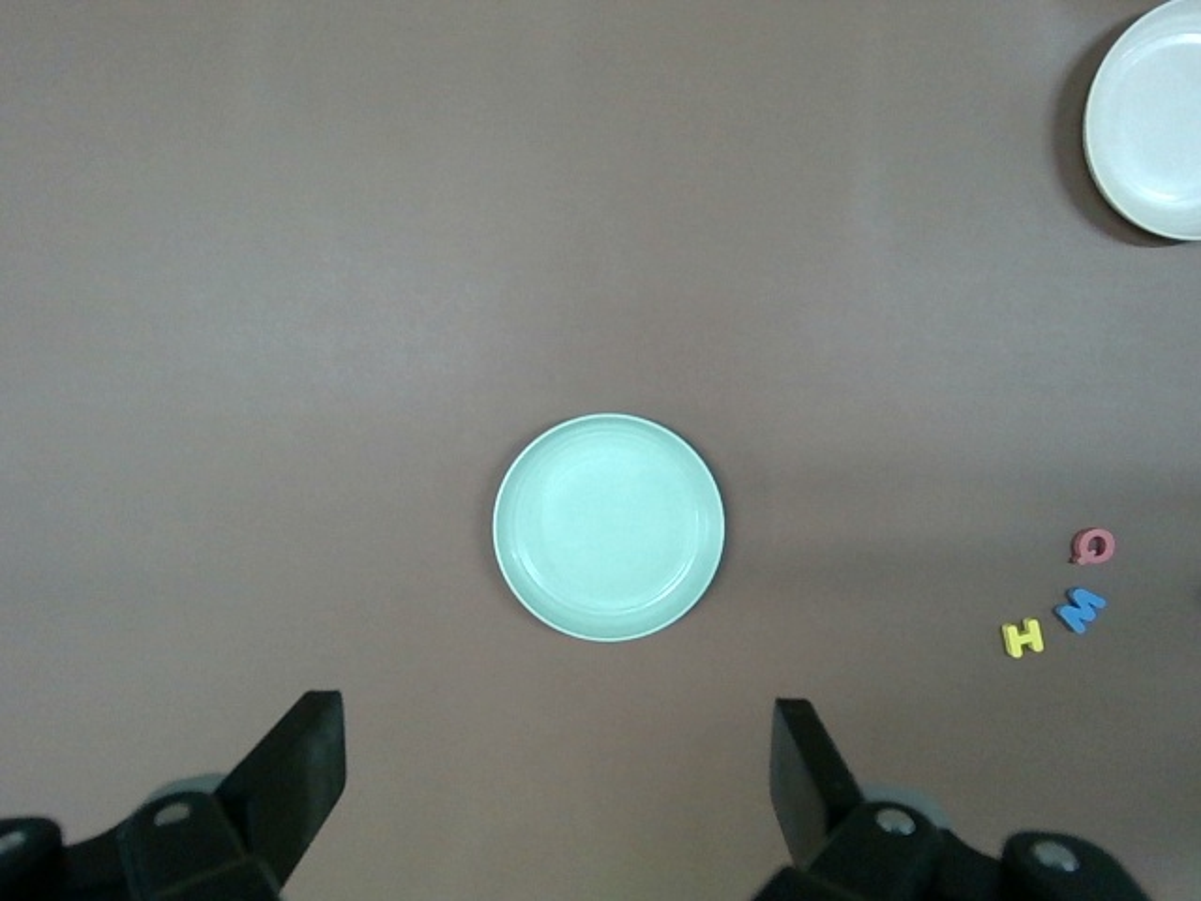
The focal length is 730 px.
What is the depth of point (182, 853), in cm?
9.5
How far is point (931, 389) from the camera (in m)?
0.65
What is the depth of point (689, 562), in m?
0.65
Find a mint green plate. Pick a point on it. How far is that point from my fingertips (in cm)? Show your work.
Where the fingertips would meet: at (560, 733), depth: about 16.4 cm
Mint green plate: at (610, 520), depth: about 65.0 cm
Ahead = object depth - fingertip depth = 65.0 - 16.4 = 48.6 cm
Right of the fingertips: about 1.4 cm
Down from the fingertips: about -0.7 cm
Distance = sqrt(ahead^2 + right^2 + down^2) = sqrt(48.6^2 + 1.4^2 + (-0.7)^2) = 48.6 cm
